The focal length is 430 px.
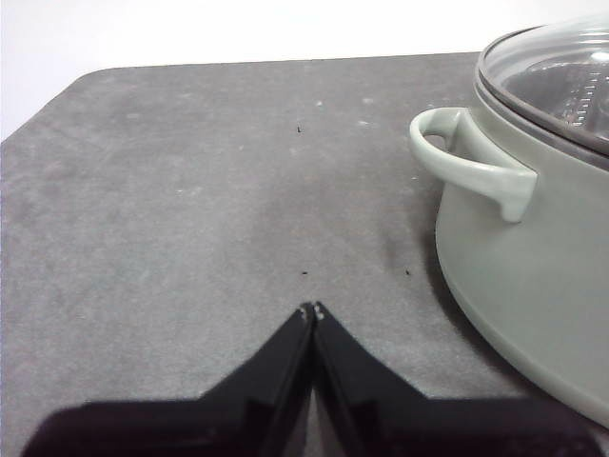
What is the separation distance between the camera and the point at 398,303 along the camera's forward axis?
28.4 cm

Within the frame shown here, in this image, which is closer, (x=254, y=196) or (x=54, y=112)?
(x=254, y=196)

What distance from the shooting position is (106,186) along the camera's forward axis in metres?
0.42

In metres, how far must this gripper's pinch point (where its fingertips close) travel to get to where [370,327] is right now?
0.14

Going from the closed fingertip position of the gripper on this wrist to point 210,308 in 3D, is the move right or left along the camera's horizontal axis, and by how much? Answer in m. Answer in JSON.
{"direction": "left", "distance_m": 0.067}

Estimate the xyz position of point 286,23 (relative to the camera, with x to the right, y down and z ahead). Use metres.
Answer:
(-0.042, -0.343, 0.723)

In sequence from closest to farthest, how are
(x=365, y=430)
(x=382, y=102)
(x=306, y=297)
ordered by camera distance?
1. (x=365, y=430)
2. (x=306, y=297)
3. (x=382, y=102)

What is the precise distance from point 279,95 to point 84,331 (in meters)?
0.43

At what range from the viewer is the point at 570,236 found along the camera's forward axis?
0.17 m

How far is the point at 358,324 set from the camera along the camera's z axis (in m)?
0.27

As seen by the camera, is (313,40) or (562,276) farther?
(313,40)

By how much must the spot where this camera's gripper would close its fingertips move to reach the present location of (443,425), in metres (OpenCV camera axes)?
(0.016, -0.003, -0.080)

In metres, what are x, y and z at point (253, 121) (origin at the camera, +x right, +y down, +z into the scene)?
(-0.072, -0.134, 0.537)

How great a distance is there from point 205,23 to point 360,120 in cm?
36.7

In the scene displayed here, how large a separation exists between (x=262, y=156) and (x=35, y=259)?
0.23 metres

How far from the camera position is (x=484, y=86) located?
0.21 meters

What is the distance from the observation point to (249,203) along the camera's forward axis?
1.271 ft

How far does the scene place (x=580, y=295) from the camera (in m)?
0.17

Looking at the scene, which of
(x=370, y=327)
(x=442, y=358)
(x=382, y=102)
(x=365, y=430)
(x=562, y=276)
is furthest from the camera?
(x=382, y=102)

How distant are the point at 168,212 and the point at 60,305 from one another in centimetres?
11.7

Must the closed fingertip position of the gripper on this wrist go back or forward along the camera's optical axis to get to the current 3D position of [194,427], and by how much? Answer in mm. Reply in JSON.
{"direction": "back", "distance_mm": 80}

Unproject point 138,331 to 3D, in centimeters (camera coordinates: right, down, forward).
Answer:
(-10.9, 6.5, 27.3)

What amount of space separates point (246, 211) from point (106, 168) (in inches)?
7.06

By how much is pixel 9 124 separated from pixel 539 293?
86.2 cm

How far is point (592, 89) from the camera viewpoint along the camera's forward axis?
28.7 cm

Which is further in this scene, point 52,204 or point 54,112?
point 54,112

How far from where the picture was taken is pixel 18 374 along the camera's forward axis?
0.25m
